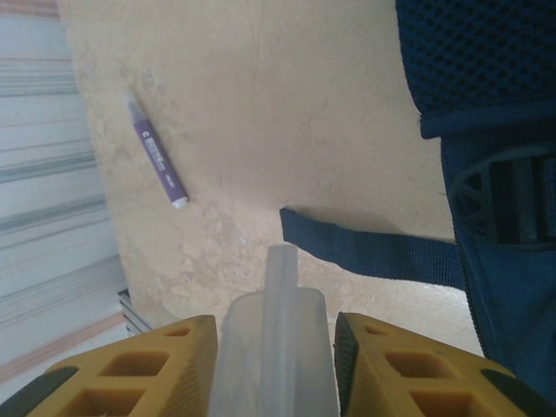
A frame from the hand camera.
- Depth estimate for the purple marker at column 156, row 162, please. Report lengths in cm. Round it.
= 34
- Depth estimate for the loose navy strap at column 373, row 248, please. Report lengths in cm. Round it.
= 19
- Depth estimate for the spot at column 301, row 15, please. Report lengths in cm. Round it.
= 19
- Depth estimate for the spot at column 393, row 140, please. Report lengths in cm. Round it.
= 17
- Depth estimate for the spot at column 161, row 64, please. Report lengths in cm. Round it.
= 31
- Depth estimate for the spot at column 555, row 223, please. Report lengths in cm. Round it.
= 9
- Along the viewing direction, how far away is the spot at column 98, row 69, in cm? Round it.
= 41
